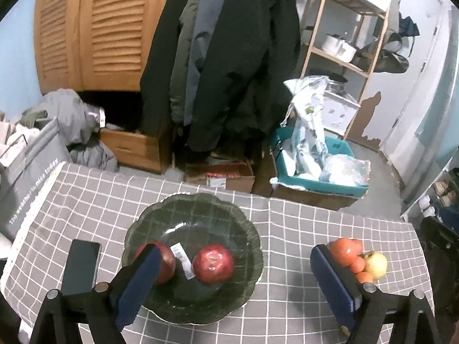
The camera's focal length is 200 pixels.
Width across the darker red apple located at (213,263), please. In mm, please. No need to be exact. About 67mm
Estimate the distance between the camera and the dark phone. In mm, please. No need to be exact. About 283mm
